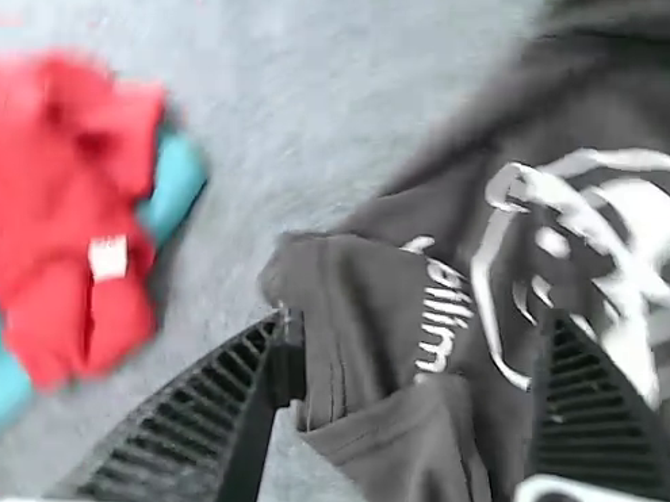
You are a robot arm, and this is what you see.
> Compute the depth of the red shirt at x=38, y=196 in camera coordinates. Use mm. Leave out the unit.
321
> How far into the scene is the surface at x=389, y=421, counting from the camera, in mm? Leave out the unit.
285
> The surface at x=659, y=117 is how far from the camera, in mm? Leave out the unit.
308
